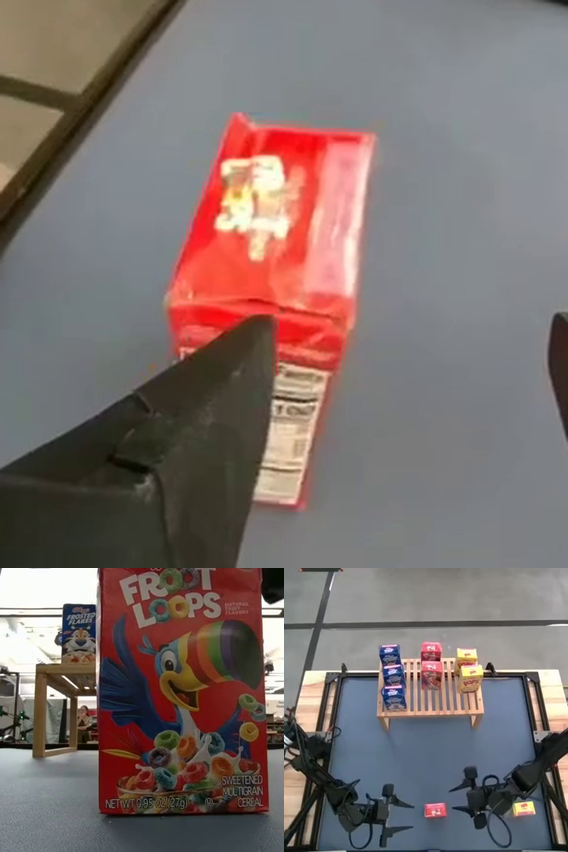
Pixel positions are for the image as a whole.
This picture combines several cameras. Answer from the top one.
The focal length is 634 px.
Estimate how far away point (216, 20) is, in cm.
43.1
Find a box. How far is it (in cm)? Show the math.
Location: (270, 274)
Edges: (166, 297), (352, 324)
Apparent span = √((352 - 166)² + (324 - 297)²) = 188 px
True span ≈ 4.3 cm
Distance from the camera = focal length × true span / apparent span = 634 × 4.3 / 188 = 14.5 cm
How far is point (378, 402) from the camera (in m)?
0.268
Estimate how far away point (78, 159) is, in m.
0.326
